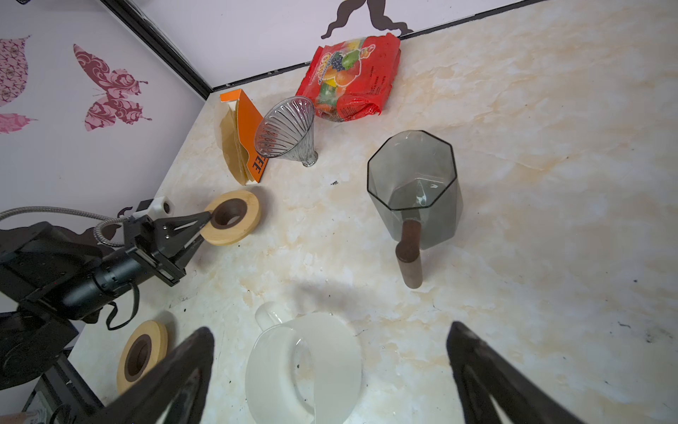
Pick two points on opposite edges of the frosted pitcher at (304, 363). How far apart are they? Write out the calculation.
Physical size ≈ 12.0 cm
Edge pixels: (247, 363), (362, 363)
Size in the image = 362 − 247 = 115 px
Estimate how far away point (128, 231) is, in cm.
32.8
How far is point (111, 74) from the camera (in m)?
0.595
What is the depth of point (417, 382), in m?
0.231
